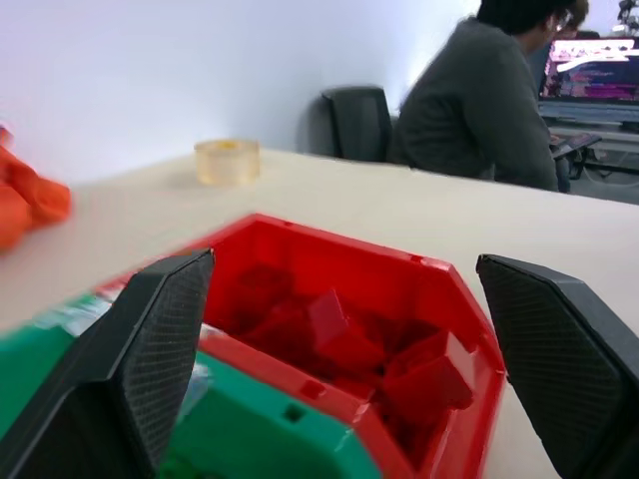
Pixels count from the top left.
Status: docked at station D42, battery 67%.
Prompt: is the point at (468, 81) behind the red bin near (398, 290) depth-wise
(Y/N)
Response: Y

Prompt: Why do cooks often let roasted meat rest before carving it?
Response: Resting helps the meat keep more of its juices when it is cut.

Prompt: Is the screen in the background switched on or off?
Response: The screen in the background is switched on.

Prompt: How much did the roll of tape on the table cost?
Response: Can't tell from the photo.

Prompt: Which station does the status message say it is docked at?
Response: Station D42.

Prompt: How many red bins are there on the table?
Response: There is one red bin on the table.

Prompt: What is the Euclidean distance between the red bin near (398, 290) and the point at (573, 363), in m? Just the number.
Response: 0.180

